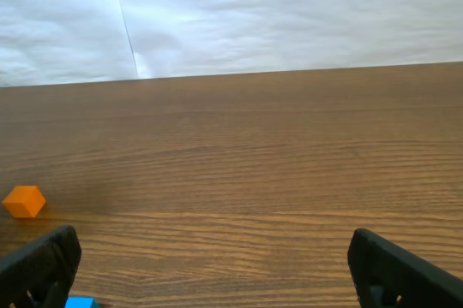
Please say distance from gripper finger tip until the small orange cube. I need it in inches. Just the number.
11.7
